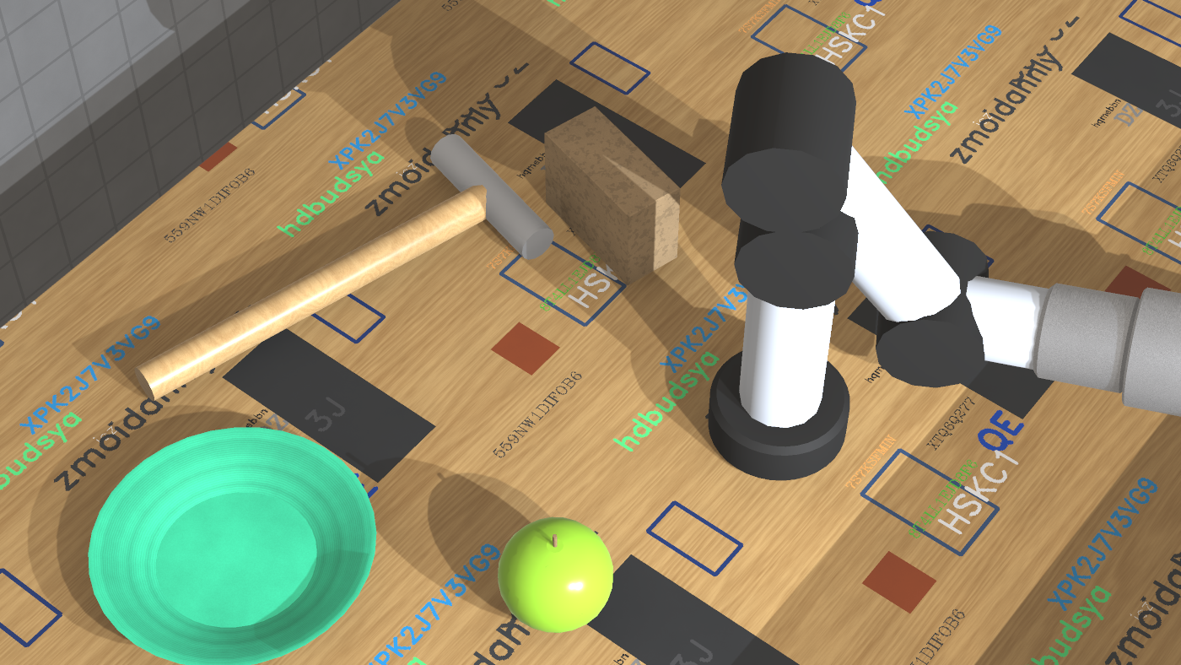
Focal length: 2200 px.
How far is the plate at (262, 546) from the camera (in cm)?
133.5
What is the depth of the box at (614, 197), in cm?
149.6
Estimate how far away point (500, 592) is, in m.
1.303
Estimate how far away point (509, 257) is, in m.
1.506
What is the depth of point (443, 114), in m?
1.591
